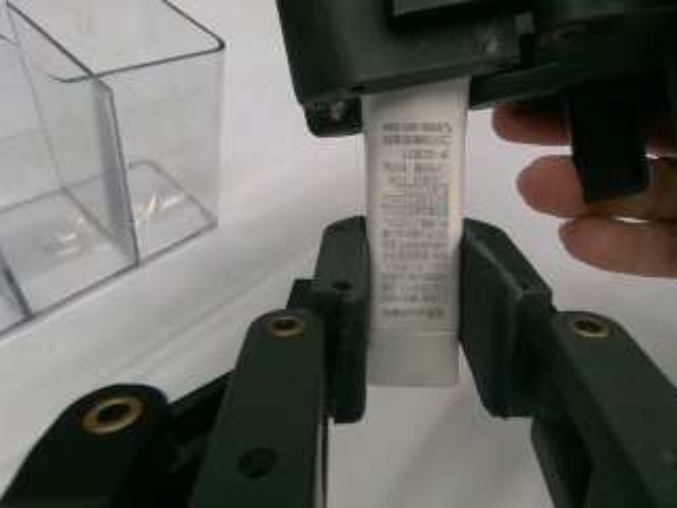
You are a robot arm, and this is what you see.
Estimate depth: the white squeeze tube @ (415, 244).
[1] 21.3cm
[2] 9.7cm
[2] 9.7cm
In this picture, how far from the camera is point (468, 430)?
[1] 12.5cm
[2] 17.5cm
[2] 17.5cm
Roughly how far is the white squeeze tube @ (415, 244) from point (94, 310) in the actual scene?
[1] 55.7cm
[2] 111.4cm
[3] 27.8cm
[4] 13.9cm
[4] 13.9cm
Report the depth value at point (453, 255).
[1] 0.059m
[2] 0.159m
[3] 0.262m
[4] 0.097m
[4] 0.097m
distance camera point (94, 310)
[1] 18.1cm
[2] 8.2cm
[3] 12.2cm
[1] 18.1cm
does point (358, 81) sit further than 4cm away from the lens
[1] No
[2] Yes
[2] Yes
